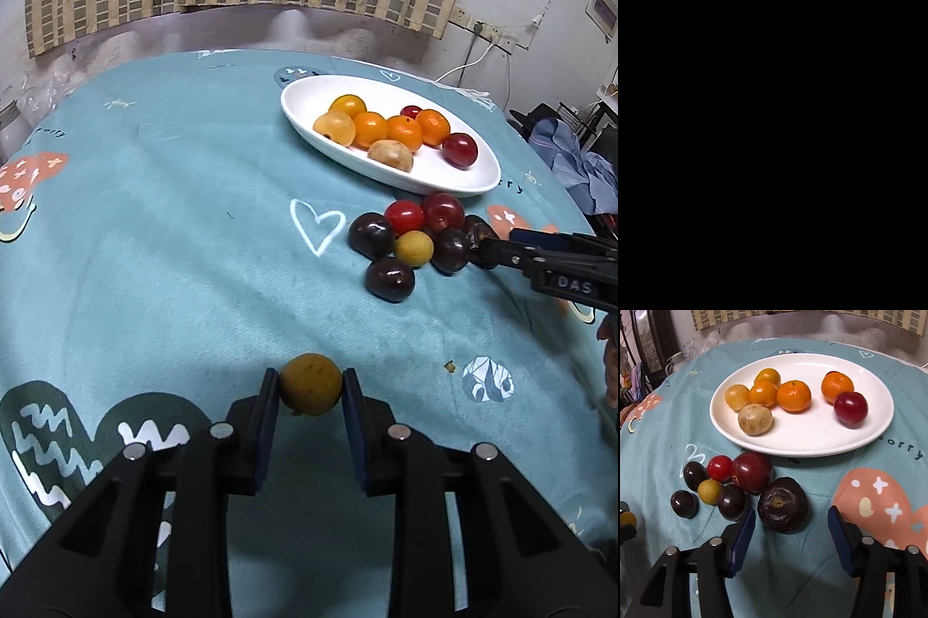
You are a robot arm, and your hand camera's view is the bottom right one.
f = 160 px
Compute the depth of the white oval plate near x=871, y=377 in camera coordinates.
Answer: Roughly 20.9 centimetres.
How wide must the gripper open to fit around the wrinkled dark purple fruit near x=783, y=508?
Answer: 4.4 centimetres wide.
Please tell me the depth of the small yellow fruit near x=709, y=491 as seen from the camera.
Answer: Its depth is about 13.7 centimetres.
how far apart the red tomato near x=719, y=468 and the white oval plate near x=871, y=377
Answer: Roughly 25.6 centimetres.
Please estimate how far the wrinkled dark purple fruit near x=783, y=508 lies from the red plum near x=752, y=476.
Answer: That's roughly 3.8 centimetres.
